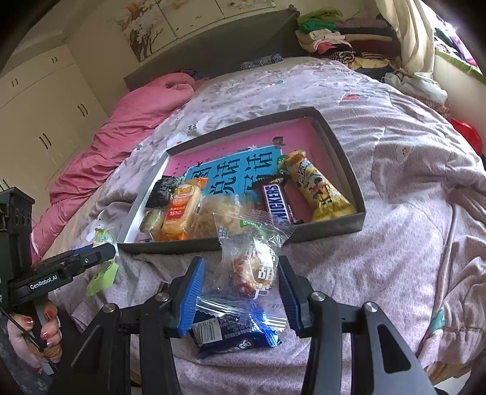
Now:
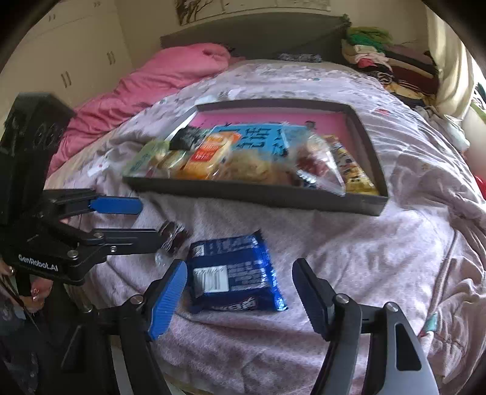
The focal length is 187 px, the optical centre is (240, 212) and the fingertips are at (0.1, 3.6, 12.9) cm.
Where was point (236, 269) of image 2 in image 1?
[226, 318]
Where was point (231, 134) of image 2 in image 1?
[198, 180]
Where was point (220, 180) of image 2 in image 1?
[194, 237]
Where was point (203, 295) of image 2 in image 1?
[203, 345]
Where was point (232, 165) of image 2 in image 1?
[203, 216]
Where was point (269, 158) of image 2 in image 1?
[241, 196]
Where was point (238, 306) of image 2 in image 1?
[236, 348]
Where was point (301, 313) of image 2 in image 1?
[294, 345]
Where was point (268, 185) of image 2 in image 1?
[238, 233]
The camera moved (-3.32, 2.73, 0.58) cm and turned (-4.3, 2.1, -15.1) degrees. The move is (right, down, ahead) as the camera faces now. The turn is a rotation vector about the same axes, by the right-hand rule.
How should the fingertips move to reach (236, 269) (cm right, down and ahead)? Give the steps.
In image 1: (226, 318)
Lens distortion: too large to triangulate
Depth ≈ 12.9 cm
Right of the camera ≈ -0.3 cm
Down from the camera ≈ 4.1 cm
From the fingertips = (right, down, depth) − fingertips = (-0.3, 4.1, 12.9) − (0.1, 3.6, 12.9) = (-0.4, 0.5, 0.0) cm
Between the fingers? yes
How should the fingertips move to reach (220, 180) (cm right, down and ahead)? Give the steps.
In image 1: (194, 237)
Lens distortion: small
Without the rotation = (194, 237) rotated by (4.3, -2.1, 15.1) degrees = (184, 209)
Parallax in x = 184 − 220 = -36 px
Pixels from centre = 184 − 240 = -56 px
Depth = (focal length × move right − pixels from centre × move ahead) / parallax = (187 × (-3.32) − (-56) × 0.58) / (-36) = (-620.84 − (-32.48)) / (-36) = -588.36 / (-36) = 16.3 cm
Right of the camera = (x − centre x) × depth / focal length = (220 − 240) × 16.3 / 187 = -1.7 cm
Down from the camera = (y − centre y) × depth / focal length = (180 − 212) × 16.3 / 187 = -2.8 cm
From the fingertips = (right, down, depth) − fingertips = (-1.7, -2.8, 16.3) − (0.1, 3.6, 12.9) = (-1.8, -6.4, 3.4) cm
Between the fingers? no
